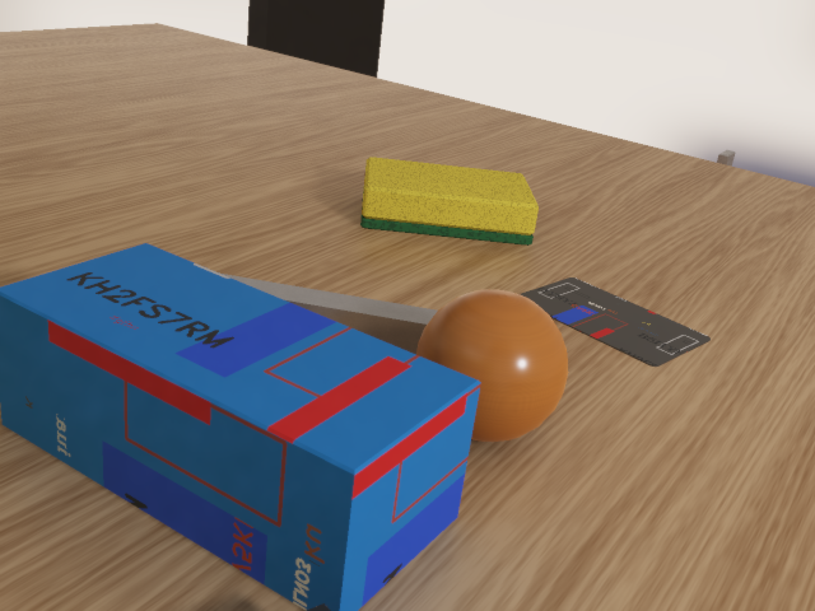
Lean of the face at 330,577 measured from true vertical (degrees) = 0
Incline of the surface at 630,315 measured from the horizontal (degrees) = 0
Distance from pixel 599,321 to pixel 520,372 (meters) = 0.153
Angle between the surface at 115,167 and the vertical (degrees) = 90
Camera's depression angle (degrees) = 24
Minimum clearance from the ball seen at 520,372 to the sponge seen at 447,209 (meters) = 0.181
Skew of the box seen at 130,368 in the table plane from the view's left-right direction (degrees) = 34
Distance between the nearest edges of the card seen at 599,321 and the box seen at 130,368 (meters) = 0.157
